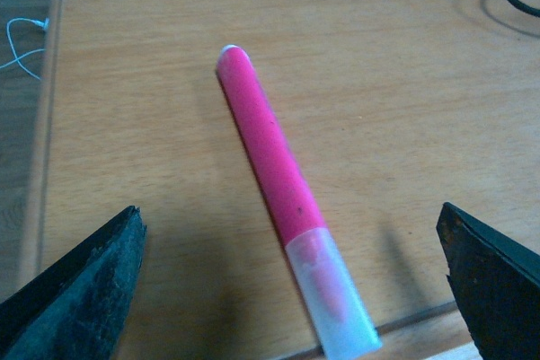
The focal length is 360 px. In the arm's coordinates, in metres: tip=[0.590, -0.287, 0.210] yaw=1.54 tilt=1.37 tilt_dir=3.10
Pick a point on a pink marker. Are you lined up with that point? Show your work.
Pink marker: pixel (340, 320)
Going straight down, the gripper lands at: (272, 267)
Error right in the image ≈ 0.018 m
Error up in the image ≈ -0.018 m
Image right, in the arm's axes = (cos(yaw), sin(yaw)) = (cos(1.54), sin(1.54)) = (0.031, 1.000)
Image up, in the arm's axes = (-sin(yaw), cos(yaw)) = (-1.000, 0.031)
Move = error right * image right + error up * image up = 0.018 * (0.031, 1.000) + (-0.018) * (-1.000, 0.031) = (0.019, 0.017) m
New position = tip + move = (0.590, -0.287) + (0.019, 0.017) = (0.609, -0.270) m
Distance to move = sqrt(0.019^2 + 0.017^2) = 0.025 m
Lined up (within 0.02 m)? 0.025 >= 0.02, so no
